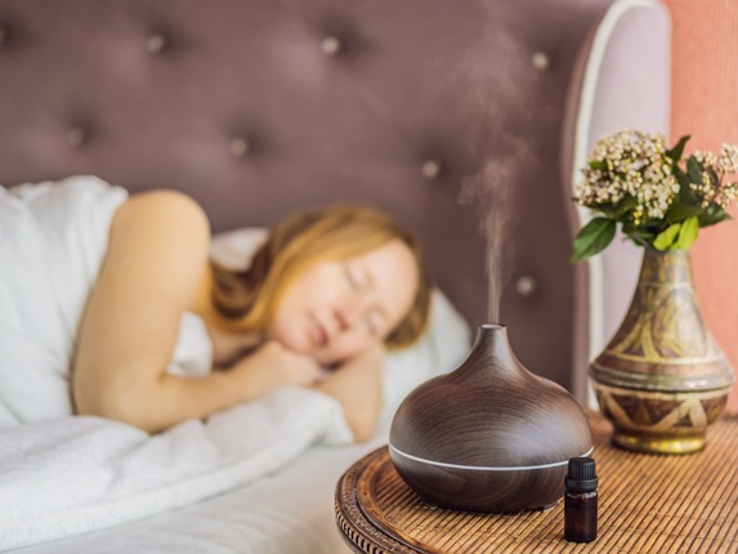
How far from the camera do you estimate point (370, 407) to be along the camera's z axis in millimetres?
1234

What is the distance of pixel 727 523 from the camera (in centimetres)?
68

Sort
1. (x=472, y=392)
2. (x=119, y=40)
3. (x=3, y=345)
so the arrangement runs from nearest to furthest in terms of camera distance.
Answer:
(x=472, y=392) < (x=3, y=345) < (x=119, y=40)

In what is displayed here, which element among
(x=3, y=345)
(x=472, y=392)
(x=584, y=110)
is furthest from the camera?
(x=584, y=110)

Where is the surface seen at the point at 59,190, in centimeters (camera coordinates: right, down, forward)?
(-45, -13, 124)

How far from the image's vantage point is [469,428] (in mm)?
672

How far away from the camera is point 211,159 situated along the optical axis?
4.94 ft

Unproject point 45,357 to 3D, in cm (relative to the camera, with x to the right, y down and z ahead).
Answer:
(-42, 10, 111)

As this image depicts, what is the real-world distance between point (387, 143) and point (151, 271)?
489 mm

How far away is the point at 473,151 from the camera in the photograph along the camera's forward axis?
1406mm

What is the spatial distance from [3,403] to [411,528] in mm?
631

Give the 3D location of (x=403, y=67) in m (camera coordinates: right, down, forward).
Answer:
(0.06, -0.35, 1.42)

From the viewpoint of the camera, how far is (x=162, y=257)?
1175 millimetres

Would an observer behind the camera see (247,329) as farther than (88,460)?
Yes

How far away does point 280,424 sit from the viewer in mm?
1083

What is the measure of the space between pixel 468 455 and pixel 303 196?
0.88 m

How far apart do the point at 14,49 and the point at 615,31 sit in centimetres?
106

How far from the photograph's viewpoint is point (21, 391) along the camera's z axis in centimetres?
106

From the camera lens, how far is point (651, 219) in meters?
0.86

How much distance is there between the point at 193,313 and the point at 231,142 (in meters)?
0.35

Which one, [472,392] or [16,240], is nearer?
[472,392]

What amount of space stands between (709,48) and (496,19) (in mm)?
336
